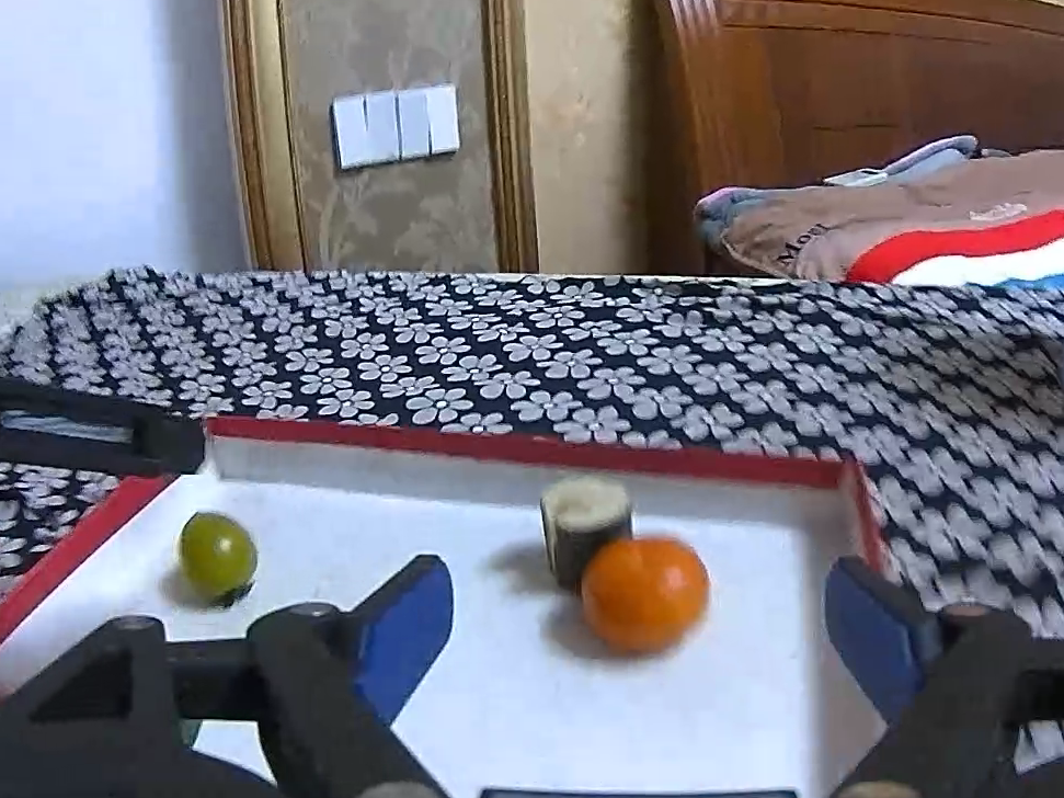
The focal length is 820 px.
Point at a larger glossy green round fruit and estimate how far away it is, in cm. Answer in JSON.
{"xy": [215, 549], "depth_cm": 28.5}
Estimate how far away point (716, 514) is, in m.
0.35
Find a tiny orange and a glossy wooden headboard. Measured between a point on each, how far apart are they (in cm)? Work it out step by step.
Tiny orange: at (648, 589), depth ≈ 27.0 cm
Glossy wooden headboard: at (787, 69), depth ≈ 130.6 cm
Difference across the image ≈ 63.7 cm
Depth difference = 130.6 - 27.0 = 103.6 cm
Straight-line distance = √(difference across the image² + depth difference²) = √(63.7² + 103.6²) = 121.6 cm
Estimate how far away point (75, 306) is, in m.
0.66
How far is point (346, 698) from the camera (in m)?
0.07
